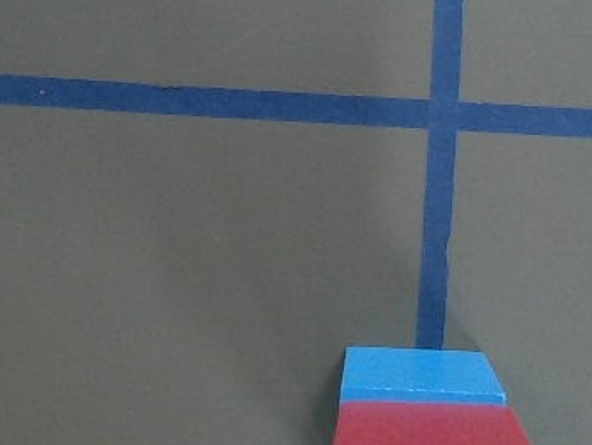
> The red block at pixel [430, 442] vs point [275, 145]: is the first one farther from the camera? Answer in JSON.
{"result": false}
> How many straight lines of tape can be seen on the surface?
There are two lines of tape.
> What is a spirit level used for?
A spirit level is used to check whether a surface is perfectly horizontal or vertical.
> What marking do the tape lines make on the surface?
A cross shape
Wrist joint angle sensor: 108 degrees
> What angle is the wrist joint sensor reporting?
The wrist joint sensor reports 108 degrees.
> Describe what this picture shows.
A grey surface is marked with crossing strips of dark blue tape, with a bright blue shape and a red shape next to each other at the bottom edge.
